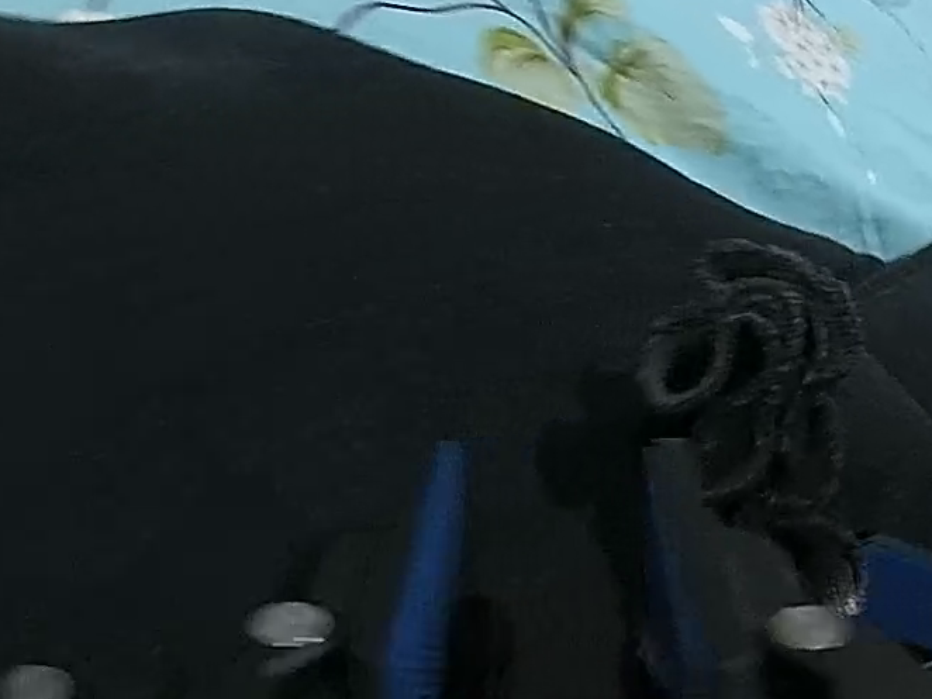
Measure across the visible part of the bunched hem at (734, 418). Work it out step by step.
Real span: about 3.6 cm
Opposite edges: (649, 416), (841, 422)
Apparent span = sqrt((841 - 649)^2 + (422 - 416)^2) = 192 px
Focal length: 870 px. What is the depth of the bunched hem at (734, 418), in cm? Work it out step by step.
Distance from the camera = focal length * real span / apparent span = 870 * 3.6 / 192 = 16.3 cm
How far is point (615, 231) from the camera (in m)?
0.189
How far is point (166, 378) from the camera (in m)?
0.126
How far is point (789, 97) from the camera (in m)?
0.320
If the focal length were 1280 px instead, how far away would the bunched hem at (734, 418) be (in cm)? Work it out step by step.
Distance from the camera = focal length * real span / apparent span = 1280 * 3.6 / 192 = 24.0 cm
